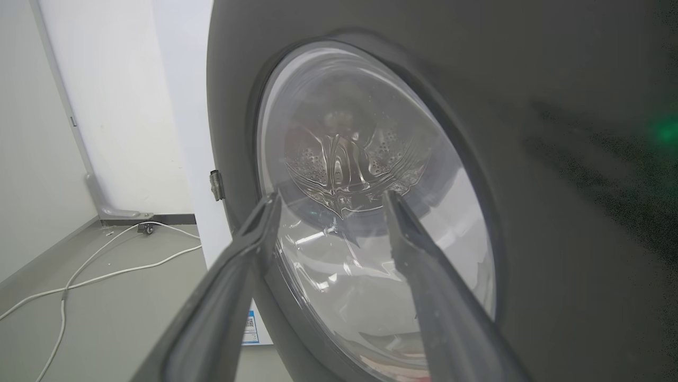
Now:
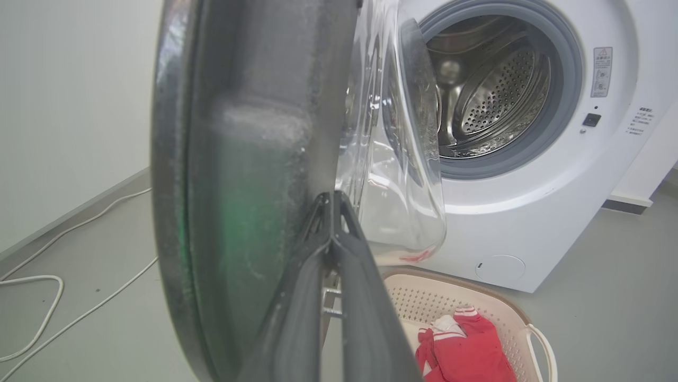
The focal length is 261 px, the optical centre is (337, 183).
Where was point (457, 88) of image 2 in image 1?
[356, 133]
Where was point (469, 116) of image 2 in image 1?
[374, 158]
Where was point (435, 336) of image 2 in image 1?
out of view
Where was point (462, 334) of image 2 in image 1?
out of view
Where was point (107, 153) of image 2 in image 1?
out of view
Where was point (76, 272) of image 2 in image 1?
out of view
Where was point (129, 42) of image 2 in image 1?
out of view
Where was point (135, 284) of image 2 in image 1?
out of view
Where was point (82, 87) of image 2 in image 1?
out of view
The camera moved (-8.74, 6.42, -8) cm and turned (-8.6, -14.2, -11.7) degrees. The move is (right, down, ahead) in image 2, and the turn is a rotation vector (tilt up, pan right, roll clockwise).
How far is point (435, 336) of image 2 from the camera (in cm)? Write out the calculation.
Match in image 1: out of view, so can't triangulate
Depth by eye ≈ 51.1 cm
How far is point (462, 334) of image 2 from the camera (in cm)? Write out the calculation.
Match in image 1: out of view, so can't triangulate
Depth by eye ≈ 50.9 cm
